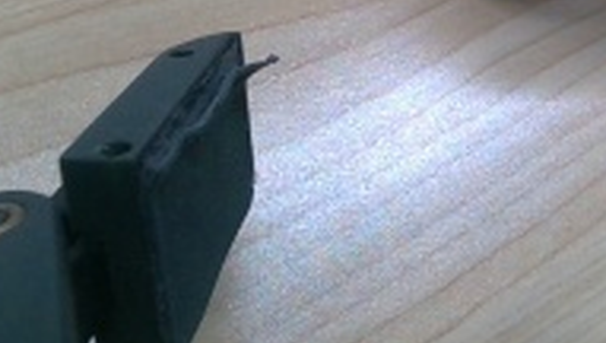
Input: Depth reading at pixel 439,23? Tell me briefly.
Output: 14.9 centimeters or so.
Input: distance camera pixel 39,68
Answer in a sentence.
Output: That's 13.3 centimeters.
Input: which one is more distant pixel 585,265 or pixel 591,42
Answer in a sentence.
Output: Pixel 591,42, it's more distant.
Input: I need to know: is pixel 26,42 over 18 centimeters from the camera?
Output: No
Input: I need to know which is nearer the camera, pixel 487,87 or pixel 315,319. Answer in a sentence.
Output: Pretty sure it's pixel 315,319.
